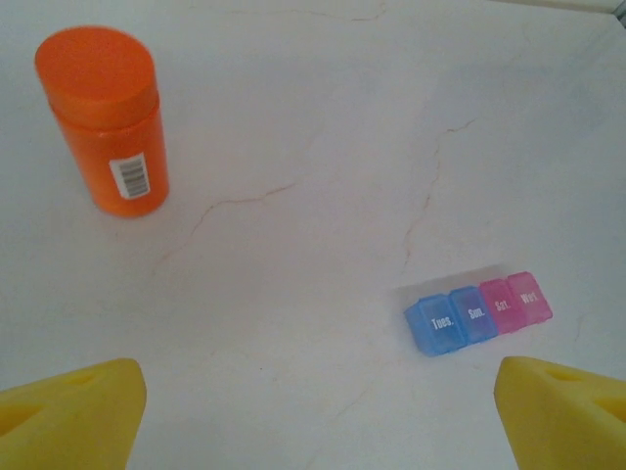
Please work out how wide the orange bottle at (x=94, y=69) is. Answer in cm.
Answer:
Approx. 4.9 cm.
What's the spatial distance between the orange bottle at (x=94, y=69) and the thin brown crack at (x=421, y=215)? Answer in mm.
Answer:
Approx. 257 mm.
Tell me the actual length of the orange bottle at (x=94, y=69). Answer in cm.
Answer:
Approx. 11.4 cm.
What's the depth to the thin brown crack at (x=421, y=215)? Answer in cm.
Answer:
Approx. 33.3 cm.
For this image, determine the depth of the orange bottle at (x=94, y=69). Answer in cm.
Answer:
Approx. 17.6 cm.
